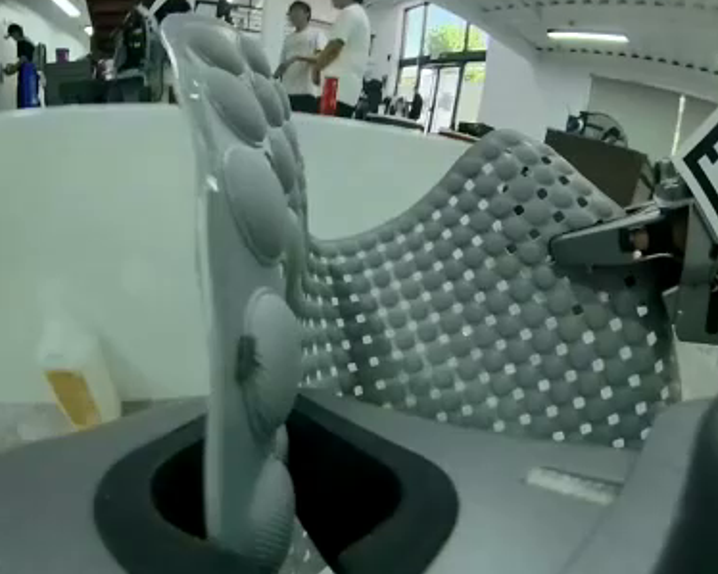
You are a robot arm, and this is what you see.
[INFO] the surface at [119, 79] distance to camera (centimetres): 102.8
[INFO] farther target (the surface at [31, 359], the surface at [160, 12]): surface at [160, 12]
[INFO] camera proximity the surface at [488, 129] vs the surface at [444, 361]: surface at [444, 361]
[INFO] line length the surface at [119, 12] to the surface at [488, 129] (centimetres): 636.2
